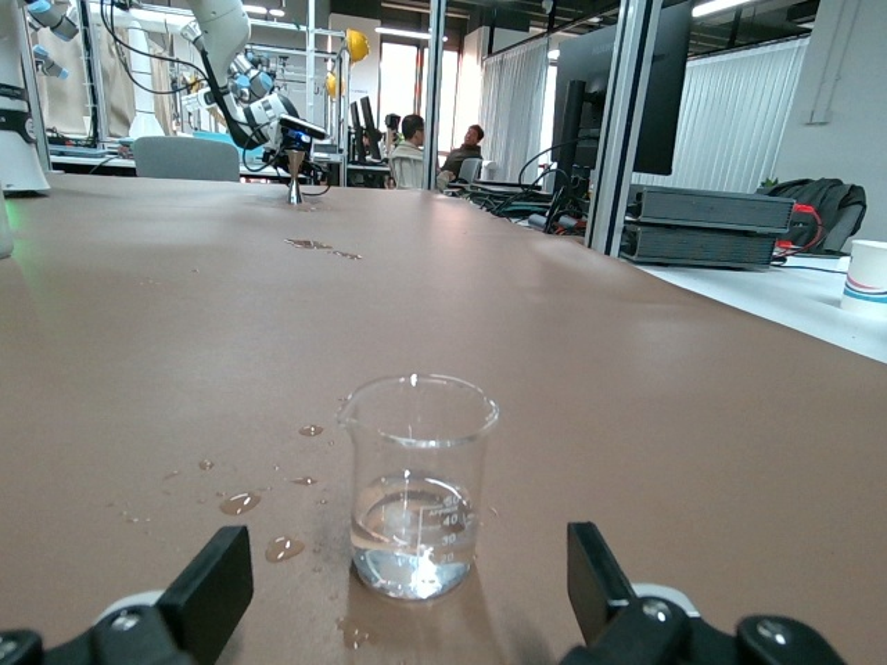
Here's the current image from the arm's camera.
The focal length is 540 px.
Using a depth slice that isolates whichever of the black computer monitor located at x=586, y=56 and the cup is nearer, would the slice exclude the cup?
no
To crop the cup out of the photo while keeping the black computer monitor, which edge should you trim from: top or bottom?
bottom
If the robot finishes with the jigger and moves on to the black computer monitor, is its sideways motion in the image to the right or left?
right
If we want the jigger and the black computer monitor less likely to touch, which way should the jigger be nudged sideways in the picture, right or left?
left
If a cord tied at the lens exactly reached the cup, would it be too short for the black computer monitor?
yes
